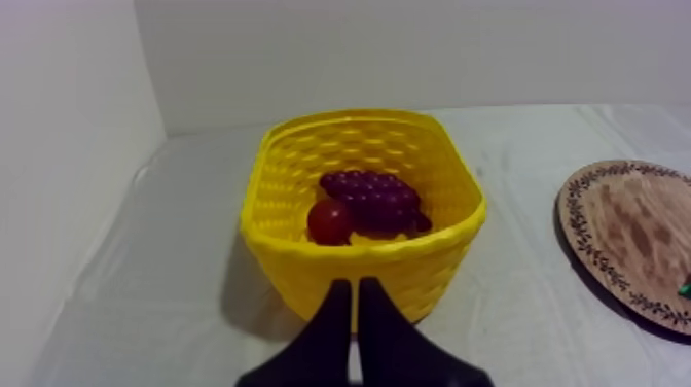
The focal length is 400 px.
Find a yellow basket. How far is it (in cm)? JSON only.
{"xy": [308, 270], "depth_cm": 25.9}
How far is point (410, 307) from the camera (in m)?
0.298
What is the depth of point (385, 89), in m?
0.653
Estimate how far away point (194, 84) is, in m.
0.640
